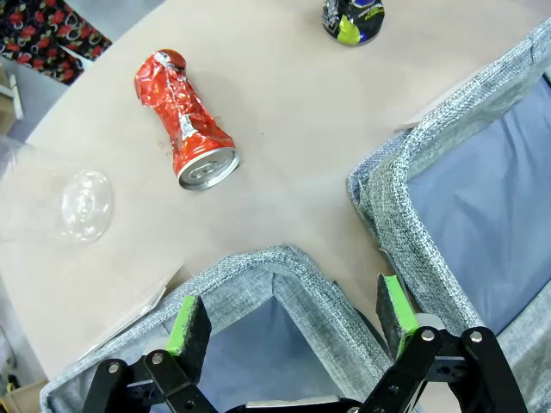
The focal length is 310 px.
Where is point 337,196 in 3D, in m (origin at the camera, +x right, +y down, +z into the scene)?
(0.050, -0.012, 0.245)

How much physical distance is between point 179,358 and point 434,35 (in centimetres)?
32.6

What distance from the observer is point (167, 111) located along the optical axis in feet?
0.769

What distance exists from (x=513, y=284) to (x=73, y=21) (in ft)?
4.386

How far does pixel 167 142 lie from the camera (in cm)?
27.4

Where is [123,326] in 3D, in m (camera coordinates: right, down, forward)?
(-0.142, 0.108, 0.256)

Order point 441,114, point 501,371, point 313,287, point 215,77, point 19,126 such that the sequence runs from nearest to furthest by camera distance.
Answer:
point 501,371 < point 441,114 < point 313,287 < point 215,77 < point 19,126

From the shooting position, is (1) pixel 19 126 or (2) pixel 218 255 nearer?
(2) pixel 218 255

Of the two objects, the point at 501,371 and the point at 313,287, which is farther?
the point at 313,287

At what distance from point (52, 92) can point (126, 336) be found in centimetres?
177.8

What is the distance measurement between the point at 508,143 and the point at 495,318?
0.154m

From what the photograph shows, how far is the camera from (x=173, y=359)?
9.1cm

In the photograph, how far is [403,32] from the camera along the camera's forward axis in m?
0.248

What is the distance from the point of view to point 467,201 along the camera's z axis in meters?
0.223

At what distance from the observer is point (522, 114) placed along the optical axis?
0.718 ft

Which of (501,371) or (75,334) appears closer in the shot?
(501,371)

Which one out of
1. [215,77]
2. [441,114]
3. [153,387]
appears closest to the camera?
[153,387]

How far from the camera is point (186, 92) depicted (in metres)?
0.231

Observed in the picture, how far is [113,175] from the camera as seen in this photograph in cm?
28.1

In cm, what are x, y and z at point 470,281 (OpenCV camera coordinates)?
(15.7, 5.7, 21.4)

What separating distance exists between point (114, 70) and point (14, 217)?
0.225 meters

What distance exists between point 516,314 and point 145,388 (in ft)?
0.910

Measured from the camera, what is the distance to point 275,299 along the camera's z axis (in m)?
0.241
